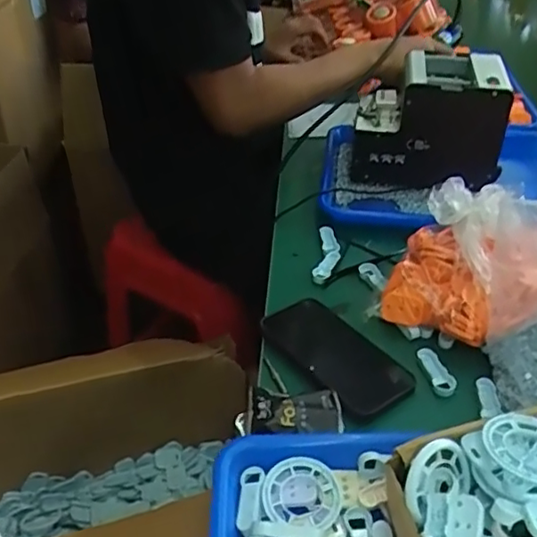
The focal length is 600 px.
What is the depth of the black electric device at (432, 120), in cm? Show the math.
Edge pixels: (354, 121), (509, 121)
Physical size: about 20.1 cm
Size in pixels = 509 - 354 = 155 px
Distance = focal length * physical size / size in pixels = 600 * 20.1 / 155 = 77.8 cm
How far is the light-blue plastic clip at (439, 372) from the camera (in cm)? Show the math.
Edge pixels: (425, 347), (449, 397)
Physical size: about 5.0 cm
Size in pixels = sqrt((449 - 425)^2 + (397 - 347)^2) = 55 px
Distance = focal length * physical size / size in pixels = 600 * 5.0 / 55 = 54.5 cm
